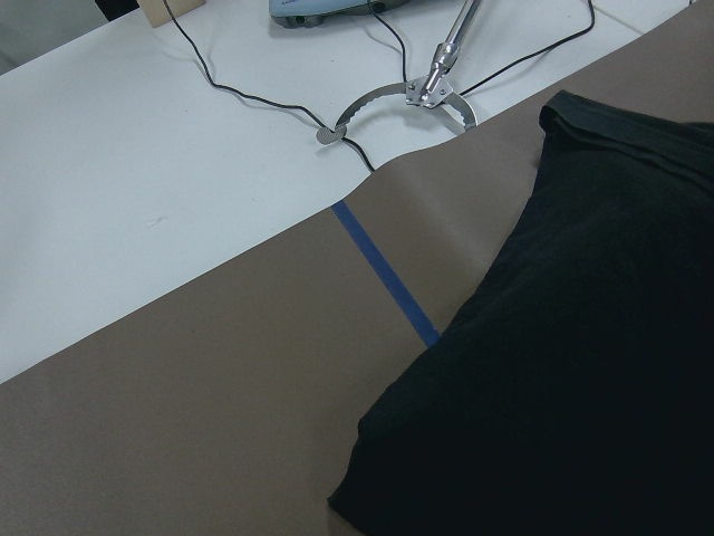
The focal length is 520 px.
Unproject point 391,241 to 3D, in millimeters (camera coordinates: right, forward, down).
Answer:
(23, 351, -20)

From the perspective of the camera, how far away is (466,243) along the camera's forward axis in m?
0.338

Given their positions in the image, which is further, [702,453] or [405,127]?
[405,127]

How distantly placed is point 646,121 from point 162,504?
382mm

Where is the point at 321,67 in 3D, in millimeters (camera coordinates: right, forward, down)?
(-45, 657, -257)

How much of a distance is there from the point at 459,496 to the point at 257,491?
0.108 meters

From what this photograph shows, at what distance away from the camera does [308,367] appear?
31.4 cm

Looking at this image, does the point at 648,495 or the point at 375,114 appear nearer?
the point at 648,495

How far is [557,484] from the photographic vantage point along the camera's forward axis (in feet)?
0.809

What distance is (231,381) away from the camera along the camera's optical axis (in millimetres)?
320

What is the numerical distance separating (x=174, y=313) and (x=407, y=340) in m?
0.164

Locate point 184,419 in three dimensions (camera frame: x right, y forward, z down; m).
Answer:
(-0.104, 0.313, 0.089)

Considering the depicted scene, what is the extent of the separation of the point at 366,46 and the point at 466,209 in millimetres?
400

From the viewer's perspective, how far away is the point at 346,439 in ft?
0.937

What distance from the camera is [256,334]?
33.5cm

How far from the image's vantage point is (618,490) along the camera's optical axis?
24.0 cm

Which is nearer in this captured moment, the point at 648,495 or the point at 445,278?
the point at 648,495

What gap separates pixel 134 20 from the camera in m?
0.834

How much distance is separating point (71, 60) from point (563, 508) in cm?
89.3

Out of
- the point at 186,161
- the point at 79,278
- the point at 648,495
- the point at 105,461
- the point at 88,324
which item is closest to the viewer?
the point at 648,495

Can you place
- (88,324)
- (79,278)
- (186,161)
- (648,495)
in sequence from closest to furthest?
(648,495) < (88,324) < (79,278) < (186,161)

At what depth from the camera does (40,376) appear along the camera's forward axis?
1.157 feet

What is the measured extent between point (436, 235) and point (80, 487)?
266 millimetres
